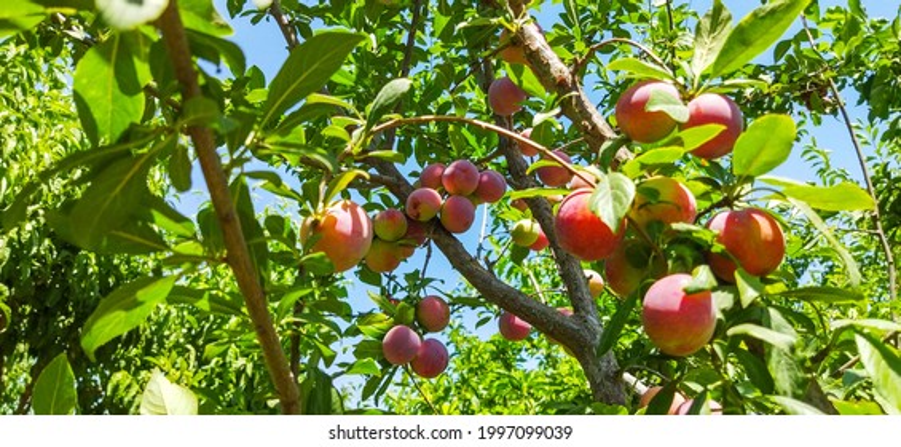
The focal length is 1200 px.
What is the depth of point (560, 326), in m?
1.201
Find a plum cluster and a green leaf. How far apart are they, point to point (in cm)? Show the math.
Plum cluster: pixel (455, 195), depth ≈ 125.3 cm
Green leaf: pixel (826, 195), depth ≈ 76.3 cm
Offset across the image ≈ 23.4 cm
Depth offset = 125.3 - 76.3 = 49.0 cm
Straight-line distance = sqrt(offset across the image^2 + depth offset^2) = sqrt(23.4^2 + 49.0^2) = 54.3 cm
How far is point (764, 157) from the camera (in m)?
0.755
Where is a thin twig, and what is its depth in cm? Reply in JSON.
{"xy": [865, 171], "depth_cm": 127.1}
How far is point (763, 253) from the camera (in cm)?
75.9
